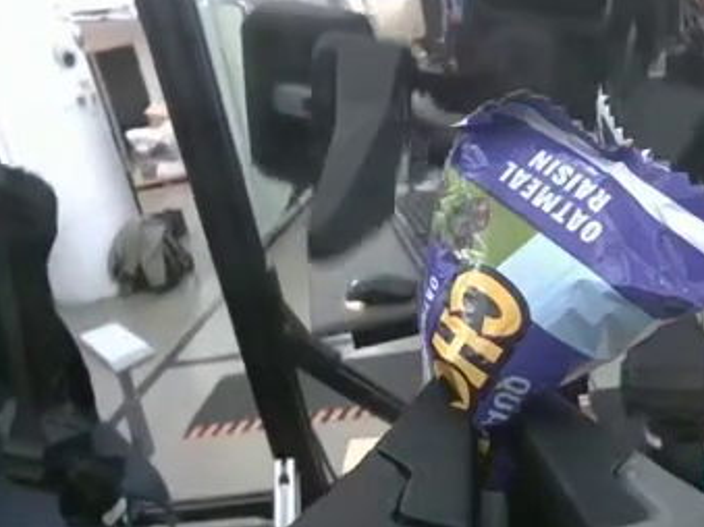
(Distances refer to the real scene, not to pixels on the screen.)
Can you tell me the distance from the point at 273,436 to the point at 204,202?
228 millimetres

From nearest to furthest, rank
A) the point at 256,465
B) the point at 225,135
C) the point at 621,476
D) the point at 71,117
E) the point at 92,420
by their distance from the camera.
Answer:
the point at 621,476 → the point at 225,135 → the point at 92,420 → the point at 256,465 → the point at 71,117

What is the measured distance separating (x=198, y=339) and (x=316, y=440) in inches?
120.57

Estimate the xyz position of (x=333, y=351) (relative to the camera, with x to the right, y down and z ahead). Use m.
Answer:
(-0.016, 0.080, 0.615)

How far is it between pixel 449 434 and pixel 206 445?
2637mm

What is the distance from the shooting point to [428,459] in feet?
0.234

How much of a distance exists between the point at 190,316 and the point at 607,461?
4048mm

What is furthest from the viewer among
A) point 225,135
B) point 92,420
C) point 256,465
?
point 256,465

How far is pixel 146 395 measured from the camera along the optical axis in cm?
310.4

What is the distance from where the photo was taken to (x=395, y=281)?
1068 mm

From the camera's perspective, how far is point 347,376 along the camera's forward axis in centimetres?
60.7

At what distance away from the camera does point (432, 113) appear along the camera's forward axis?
22.0cm

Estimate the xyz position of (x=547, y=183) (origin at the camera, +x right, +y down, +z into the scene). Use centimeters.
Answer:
(2.4, -1.0, 8.1)

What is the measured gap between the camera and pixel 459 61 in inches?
8.29

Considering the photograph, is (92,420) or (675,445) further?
(92,420)

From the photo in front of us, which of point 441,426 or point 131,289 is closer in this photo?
point 441,426

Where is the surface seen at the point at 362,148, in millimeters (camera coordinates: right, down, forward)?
(3, -30, 180)

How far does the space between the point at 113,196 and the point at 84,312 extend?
28.58 inches

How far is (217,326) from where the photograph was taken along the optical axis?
3.724 metres

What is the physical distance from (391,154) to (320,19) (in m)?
0.060

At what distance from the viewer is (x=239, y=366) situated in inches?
125.31

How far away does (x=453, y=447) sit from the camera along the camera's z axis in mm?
75

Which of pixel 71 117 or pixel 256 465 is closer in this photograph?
pixel 256 465
